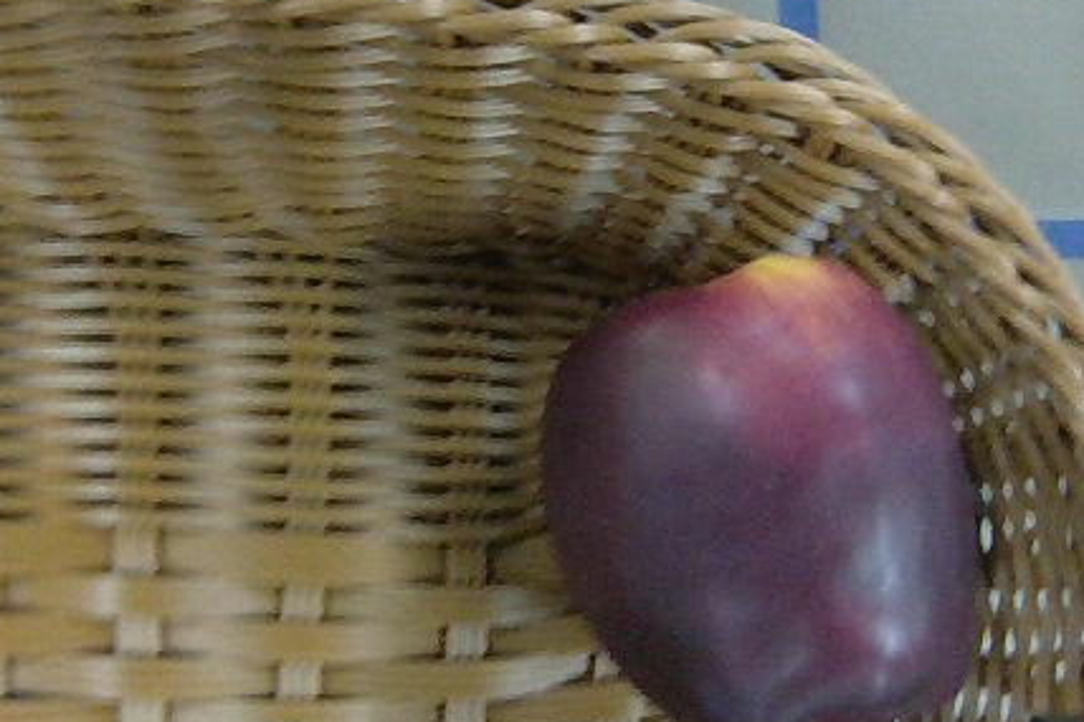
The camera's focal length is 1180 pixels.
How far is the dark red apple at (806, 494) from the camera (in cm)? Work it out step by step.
Actual span ≈ 7.6 cm
Edge pixels: (560, 564), (959, 452)
Span in pixels = √((959 - 560)² + (564 - 452)²) = 414 px
Distance = focal length · actual span / span in pixels = 1180 · 7.6 / 414 = 21.7 cm
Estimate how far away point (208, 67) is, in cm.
20.1
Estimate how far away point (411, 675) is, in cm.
23.7
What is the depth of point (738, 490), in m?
0.20
